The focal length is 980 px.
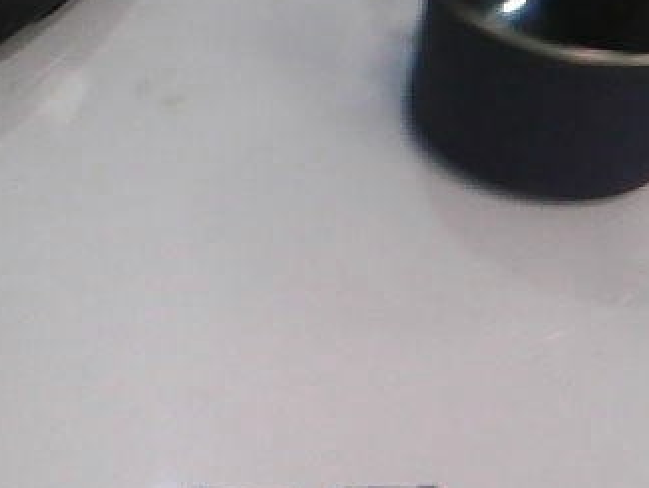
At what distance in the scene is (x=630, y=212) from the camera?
21.12 inches

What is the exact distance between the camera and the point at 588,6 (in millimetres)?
500

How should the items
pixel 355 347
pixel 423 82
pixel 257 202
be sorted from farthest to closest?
1. pixel 423 82
2. pixel 257 202
3. pixel 355 347

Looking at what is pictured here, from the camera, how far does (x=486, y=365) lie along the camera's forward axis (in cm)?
44.0

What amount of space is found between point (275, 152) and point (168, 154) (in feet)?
0.20

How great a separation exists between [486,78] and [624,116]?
70mm

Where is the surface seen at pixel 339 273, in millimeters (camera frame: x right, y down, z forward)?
(7, 15, 478)

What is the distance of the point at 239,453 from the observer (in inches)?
15.33

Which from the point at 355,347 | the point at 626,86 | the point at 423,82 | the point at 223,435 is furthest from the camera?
the point at 423,82

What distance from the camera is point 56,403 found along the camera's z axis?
0.40m

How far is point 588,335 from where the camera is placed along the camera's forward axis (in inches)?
18.13

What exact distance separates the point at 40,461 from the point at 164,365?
69mm

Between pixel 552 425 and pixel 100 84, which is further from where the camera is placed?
pixel 100 84

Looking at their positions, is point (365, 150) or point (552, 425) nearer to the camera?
point (552, 425)

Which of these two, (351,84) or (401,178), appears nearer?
(401,178)

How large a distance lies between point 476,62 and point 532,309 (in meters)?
0.13

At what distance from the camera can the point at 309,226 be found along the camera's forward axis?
0.50 meters

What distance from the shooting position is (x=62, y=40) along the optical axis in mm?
621

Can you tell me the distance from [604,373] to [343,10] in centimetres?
34.5

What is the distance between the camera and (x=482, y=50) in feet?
1.62

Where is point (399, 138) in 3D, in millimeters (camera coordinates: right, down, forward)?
(43, -61, 571)

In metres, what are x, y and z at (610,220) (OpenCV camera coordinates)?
(0.152, -0.012, 0.529)

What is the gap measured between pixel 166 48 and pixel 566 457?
36.8cm
